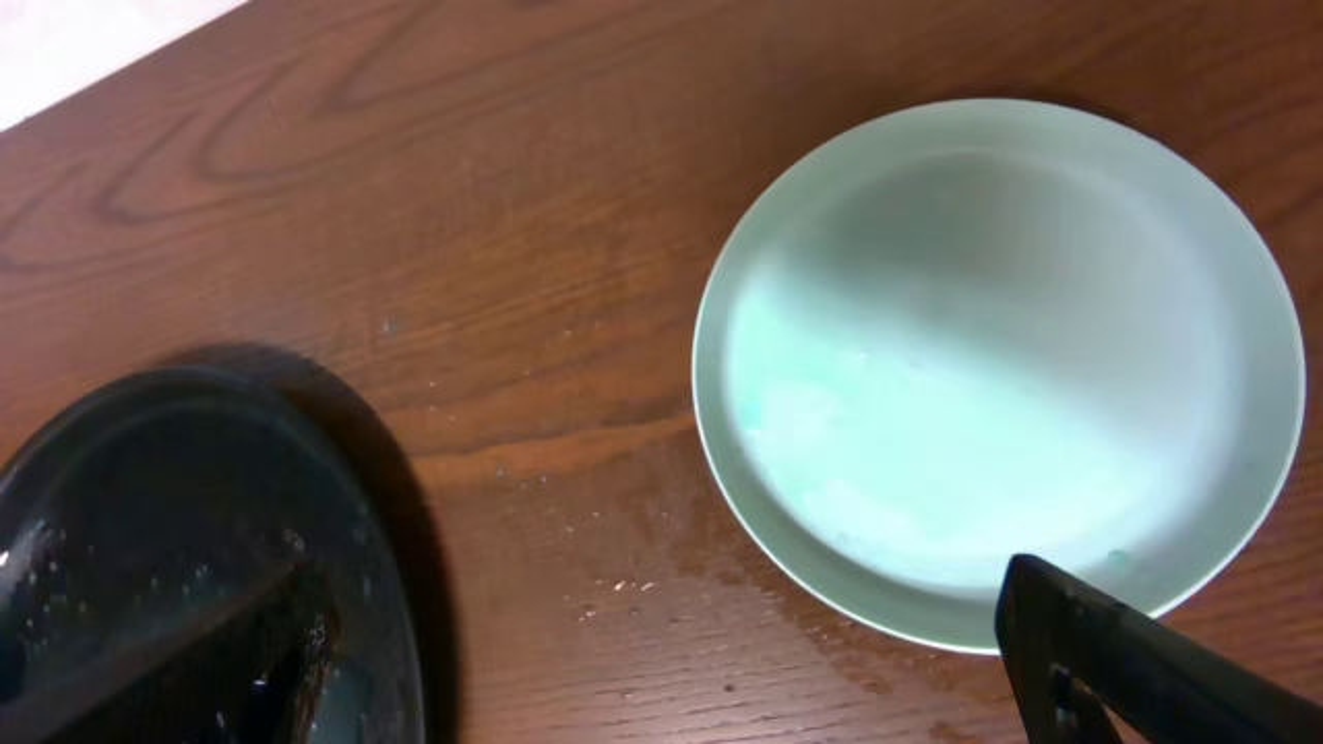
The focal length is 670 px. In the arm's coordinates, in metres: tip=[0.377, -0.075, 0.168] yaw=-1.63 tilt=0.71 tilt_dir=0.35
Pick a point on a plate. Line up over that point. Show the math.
Plate: pixel (999, 350)
Spot straight below the gripper: (801, 556)
Offset right in the picture: about 0.073 m
Offset up in the picture: about 0.072 m
Picture right, in the arm's axes = (cos(yaw), sin(yaw)) = (cos(-1.63), sin(-1.63)) = (-0.059, -0.998)
Picture up, in the arm's axes = (-sin(yaw), cos(yaw)) = (0.998, -0.059)
Move = offset right * picture right + offset up * picture up = 0.073 * (-0.059, -0.998) + 0.072 * (0.998, -0.059) = (0.068, -0.077) m
Target = tip + move = (0.377, -0.075) + (0.068, -0.077) = (0.445, -0.152) m
Length of the move = sqrt(0.068^2 + (-0.077)^2) = 0.103 m
Already lined up (within 0.02 m)? 0.103 >= 0.02, so no
